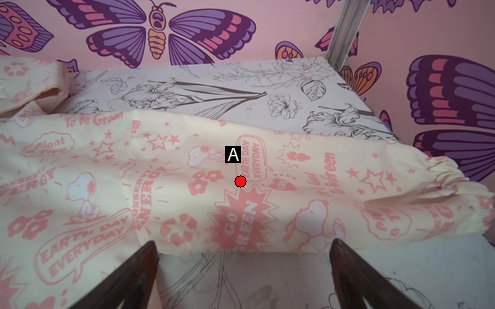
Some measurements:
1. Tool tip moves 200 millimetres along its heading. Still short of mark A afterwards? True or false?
False.
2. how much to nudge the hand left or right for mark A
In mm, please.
left: 4
